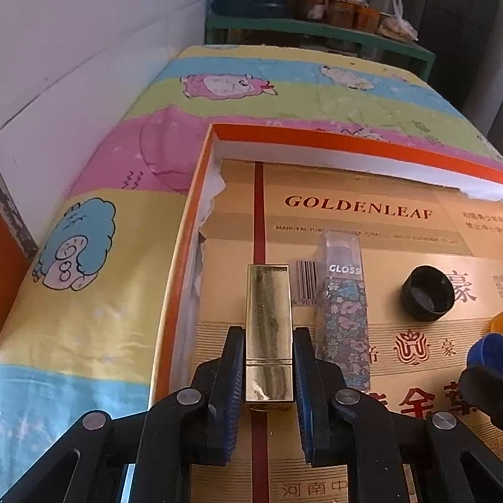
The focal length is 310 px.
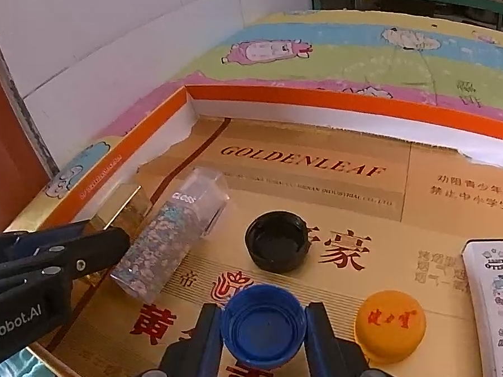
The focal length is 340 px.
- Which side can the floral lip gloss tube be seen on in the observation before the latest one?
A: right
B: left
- A
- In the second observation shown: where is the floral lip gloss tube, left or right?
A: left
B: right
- A
